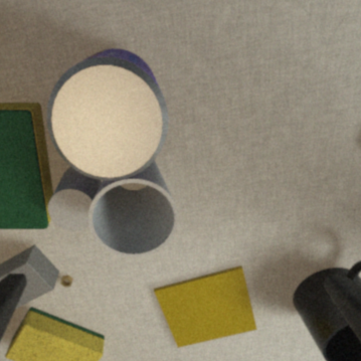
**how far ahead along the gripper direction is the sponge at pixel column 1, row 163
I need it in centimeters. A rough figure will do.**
18 cm.

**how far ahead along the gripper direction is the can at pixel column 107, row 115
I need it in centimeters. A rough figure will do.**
11 cm.

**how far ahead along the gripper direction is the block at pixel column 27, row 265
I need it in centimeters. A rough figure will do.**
19 cm.

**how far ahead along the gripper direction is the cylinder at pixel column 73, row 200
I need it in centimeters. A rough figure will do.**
16 cm.

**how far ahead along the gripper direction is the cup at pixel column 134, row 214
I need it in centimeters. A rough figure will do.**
17 cm.

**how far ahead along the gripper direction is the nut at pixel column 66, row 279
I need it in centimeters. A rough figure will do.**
22 cm.

